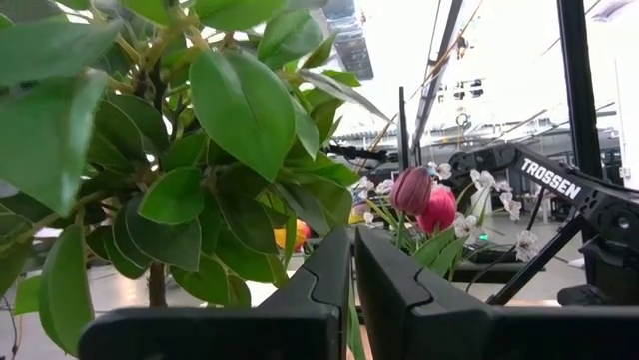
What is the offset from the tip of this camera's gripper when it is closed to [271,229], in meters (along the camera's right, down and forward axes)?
(-0.029, -0.002, 0.012)

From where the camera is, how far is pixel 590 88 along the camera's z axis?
62.9 centimetres

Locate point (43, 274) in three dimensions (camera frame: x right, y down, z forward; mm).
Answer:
(-87, 29, 100)

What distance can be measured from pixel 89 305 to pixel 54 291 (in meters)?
0.011

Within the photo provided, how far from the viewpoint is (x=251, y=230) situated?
0.386 ft

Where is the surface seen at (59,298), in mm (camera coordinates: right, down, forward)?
(-79, 35, 97)

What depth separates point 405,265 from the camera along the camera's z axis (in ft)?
0.246

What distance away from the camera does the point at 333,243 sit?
0.293 feet

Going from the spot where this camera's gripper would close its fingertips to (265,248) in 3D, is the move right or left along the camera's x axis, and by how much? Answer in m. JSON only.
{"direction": "left", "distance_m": 0.030}

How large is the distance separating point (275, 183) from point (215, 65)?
0.179ft

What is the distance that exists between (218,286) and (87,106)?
9.0 centimetres

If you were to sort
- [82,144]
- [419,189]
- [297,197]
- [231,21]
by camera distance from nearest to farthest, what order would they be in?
[82,144] < [231,21] < [297,197] < [419,189]

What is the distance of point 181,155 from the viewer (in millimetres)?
110

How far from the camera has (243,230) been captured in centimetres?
11.6

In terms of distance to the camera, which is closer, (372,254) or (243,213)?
(372,254)

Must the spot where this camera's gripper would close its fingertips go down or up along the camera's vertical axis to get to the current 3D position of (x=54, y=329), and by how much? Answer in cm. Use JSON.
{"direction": "down", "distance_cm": 2.4}

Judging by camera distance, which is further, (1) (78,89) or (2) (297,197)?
(2) (297,197)

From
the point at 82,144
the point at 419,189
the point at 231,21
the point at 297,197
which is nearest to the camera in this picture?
the point at 82,144

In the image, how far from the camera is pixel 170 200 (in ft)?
0.317

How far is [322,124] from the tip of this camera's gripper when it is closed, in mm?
50

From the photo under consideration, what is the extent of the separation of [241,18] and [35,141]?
60mm

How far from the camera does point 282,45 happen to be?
13.8cm

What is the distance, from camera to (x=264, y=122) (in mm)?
86

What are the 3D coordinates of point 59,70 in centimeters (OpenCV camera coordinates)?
(-6.3, -2.7, 7.6)

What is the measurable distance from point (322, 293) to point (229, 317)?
0.098 ft

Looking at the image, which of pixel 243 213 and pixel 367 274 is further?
pixel 243 213

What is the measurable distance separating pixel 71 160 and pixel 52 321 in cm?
6.4
